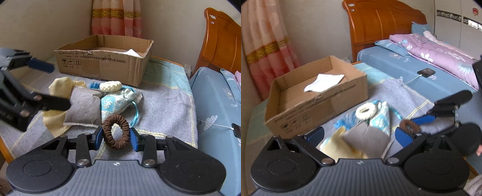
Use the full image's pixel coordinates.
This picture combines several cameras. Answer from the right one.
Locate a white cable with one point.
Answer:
[413, 79]

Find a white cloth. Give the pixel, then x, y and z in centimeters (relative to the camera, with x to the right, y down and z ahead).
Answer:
[323, 83], at (-11.6, -5.8, 34.2)

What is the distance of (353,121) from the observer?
0.24 metres

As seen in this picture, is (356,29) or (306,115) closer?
(306,115)

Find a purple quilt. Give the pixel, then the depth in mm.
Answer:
(437, 53), 685 mm

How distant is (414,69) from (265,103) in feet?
2.83

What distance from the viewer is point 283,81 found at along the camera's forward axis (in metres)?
0.35

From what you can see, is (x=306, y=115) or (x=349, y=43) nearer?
(x=306, y=115)

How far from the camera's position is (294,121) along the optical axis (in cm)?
19.9

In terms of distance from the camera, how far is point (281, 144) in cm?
6.5

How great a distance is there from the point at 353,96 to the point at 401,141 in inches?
6.52

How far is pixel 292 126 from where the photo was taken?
0.661ft

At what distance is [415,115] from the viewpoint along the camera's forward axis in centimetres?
24.4

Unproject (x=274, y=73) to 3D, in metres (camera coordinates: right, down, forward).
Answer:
(-0.517, -0.166, 0.519)

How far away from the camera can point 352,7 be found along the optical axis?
81.8 cm

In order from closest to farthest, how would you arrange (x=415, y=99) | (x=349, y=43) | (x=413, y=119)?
(x=413, y=119)
(x=415, y=99)
(x=349, y=43)

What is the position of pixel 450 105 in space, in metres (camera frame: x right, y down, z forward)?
(0.160, 0.006, 0.152)

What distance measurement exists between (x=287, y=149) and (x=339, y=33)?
121.8cm

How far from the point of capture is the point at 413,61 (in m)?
0.80

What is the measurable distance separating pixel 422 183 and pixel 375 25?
1310 mm
